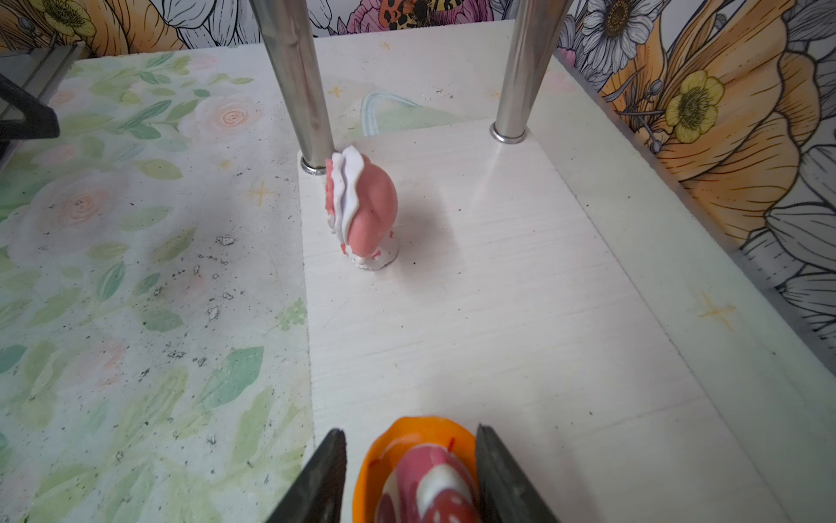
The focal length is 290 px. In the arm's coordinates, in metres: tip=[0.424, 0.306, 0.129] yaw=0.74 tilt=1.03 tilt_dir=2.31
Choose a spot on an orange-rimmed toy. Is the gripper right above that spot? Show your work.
Orange-rimmed toy: at (431, 429)
Spot straight below the gripper: (406, 445)
Gap right in the picture ~ 0.009 m
Gap up in the picture ~ 0.005 m
Picture right, in the arm's axes = (cos(yaw), sin(yaw)) = (cos(0.74), sin(0.74)) = (0.738, 0.674)
Picture up, in the arm's axes = (-sin(yaw), cos(yaw)) = (-0.674, 0.738)
Move = gap right * picture right + gap up * picture up = 0.009 * (0.738, 0.674) + 0.005 * (-0.674, 0.738) = (0.003, 0.010) m
New position = tip + move = (0.424, 0.306) + (0.003, 0.010) = (0.427, 0.316) m
Distance to move = sqrt(0.003**2 + 0.010**2) = 0.010 m
Lined up (within 0.02 m)? 0.010 < 0.02, so yes
